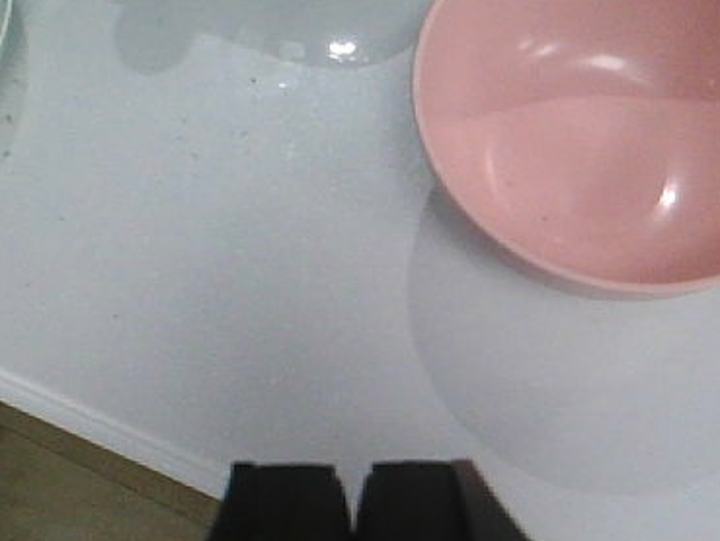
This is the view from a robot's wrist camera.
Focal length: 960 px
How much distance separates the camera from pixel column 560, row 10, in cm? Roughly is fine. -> roughly 36 cm
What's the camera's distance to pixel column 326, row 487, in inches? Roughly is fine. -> roughly 4 in
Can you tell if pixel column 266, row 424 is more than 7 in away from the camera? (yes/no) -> yes
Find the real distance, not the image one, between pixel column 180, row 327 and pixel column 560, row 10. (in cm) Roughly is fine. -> roughly 18 cm
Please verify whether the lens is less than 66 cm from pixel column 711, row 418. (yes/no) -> yes
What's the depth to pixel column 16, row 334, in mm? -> roughly 332 mm
